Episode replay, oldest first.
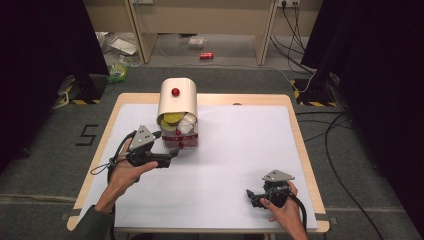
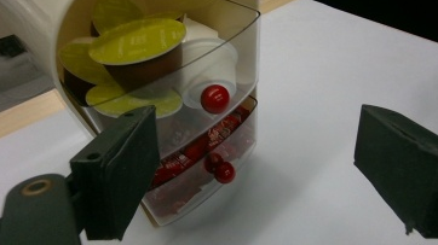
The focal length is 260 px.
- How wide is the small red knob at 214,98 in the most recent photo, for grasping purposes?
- 16 mm
